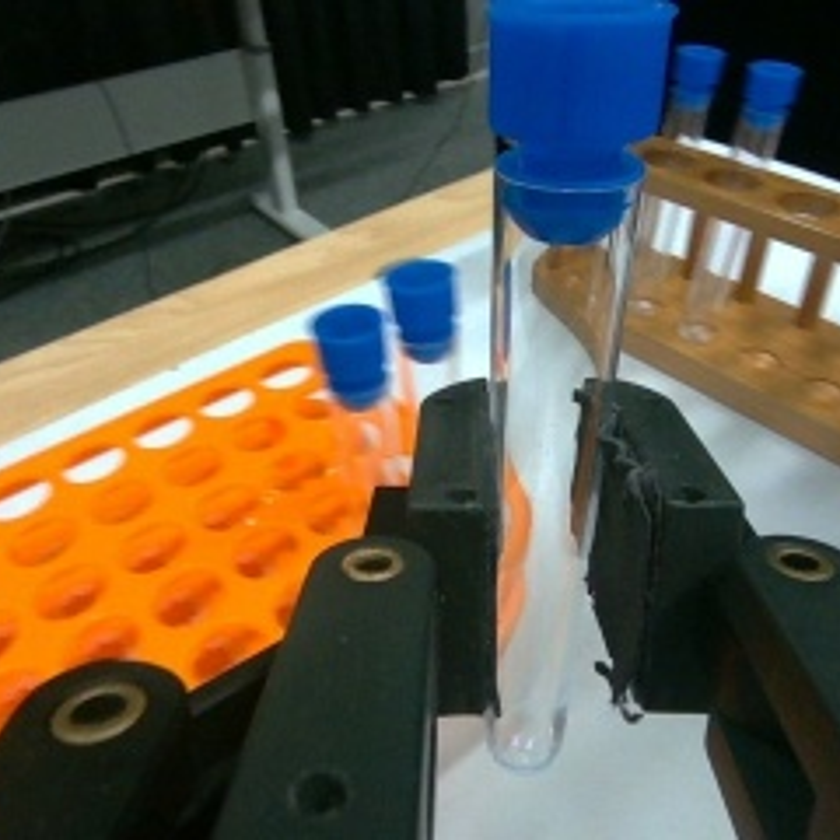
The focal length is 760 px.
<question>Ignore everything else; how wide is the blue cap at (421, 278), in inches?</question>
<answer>That'd be about 0.5 in.</answer>
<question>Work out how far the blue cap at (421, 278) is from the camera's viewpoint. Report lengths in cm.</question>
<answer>Depth: 16.9 cm.</answer>
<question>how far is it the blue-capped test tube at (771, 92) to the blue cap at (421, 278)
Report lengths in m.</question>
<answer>Around 0.172 m, point to point.</answer>
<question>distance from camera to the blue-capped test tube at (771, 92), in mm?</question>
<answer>Roughly 264 mm.</answer>
